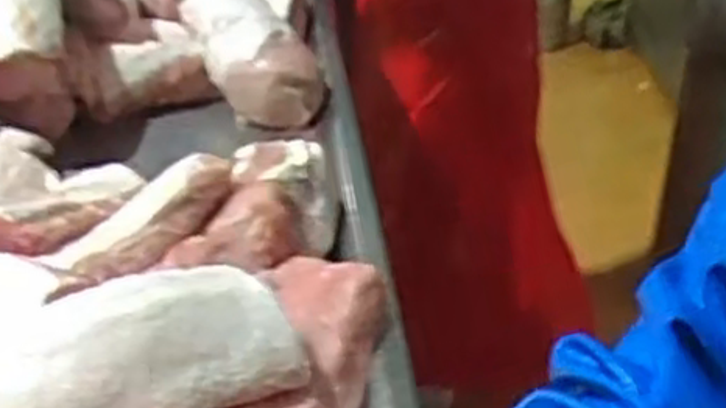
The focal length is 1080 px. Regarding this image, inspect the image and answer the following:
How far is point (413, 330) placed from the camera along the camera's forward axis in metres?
1.76

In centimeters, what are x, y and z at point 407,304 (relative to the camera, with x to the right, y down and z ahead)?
(7.1, 16.1, 172.5)

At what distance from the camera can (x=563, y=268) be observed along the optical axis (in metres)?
1.86

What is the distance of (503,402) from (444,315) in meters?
0.23

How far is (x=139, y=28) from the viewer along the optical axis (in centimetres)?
117.1

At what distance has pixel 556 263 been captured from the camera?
185.5cm

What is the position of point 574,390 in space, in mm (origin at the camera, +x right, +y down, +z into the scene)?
(76, 67, 388)

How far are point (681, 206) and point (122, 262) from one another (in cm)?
120.7

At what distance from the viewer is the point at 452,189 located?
5.483 ft

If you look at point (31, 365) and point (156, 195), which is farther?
point (156, 195)

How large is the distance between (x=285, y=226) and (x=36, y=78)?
1.111ft

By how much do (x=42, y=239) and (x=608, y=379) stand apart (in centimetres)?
52.7

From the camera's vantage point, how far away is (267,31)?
115.0cm

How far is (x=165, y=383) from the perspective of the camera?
0.66 m

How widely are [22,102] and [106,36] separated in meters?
0.11

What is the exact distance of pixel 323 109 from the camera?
3.751 ft

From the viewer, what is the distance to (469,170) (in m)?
1.67

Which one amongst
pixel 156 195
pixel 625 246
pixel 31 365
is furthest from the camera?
pixel 625 246

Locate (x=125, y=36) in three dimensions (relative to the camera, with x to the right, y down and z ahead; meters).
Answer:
(-0.249, -0.174, 1.154)

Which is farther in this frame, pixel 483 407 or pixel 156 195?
pixel 483 407

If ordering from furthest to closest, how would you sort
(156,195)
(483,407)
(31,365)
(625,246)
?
(625,246), (483,407), (156,195), (31,365)

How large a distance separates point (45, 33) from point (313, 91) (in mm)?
269
